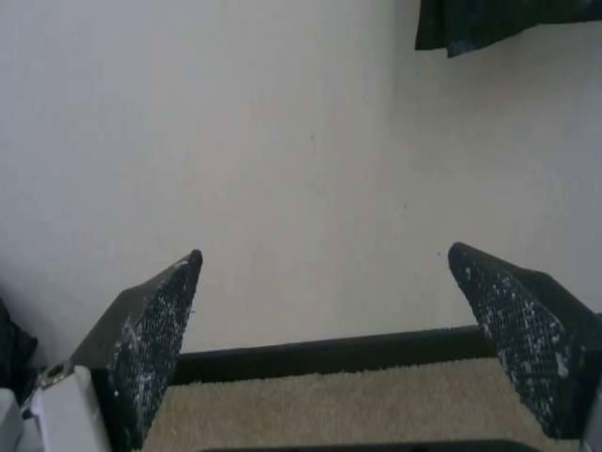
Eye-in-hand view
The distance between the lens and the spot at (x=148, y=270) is 0.479 metres.
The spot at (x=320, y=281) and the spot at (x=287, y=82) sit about 0.236 metres from each other.
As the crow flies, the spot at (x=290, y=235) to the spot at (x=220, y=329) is 0.186 metres.
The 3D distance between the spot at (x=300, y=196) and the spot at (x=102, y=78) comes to 0.277 metres.
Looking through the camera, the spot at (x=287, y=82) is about 0.383 metres away.
